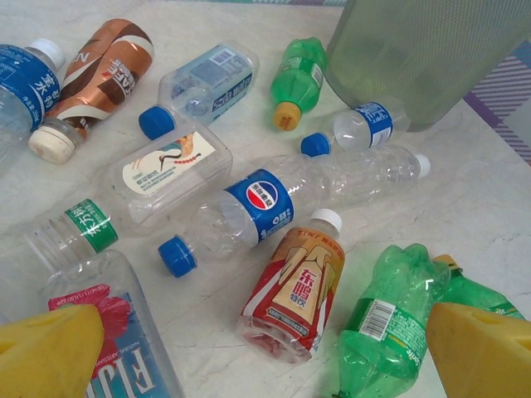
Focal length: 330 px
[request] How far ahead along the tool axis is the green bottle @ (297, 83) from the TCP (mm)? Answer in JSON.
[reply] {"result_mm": 331}
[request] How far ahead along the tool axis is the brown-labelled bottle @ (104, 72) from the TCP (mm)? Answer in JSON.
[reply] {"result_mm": 258}
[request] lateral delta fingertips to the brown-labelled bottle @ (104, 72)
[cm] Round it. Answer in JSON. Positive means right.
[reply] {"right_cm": -15}
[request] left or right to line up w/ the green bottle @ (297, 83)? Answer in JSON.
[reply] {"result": "right"}
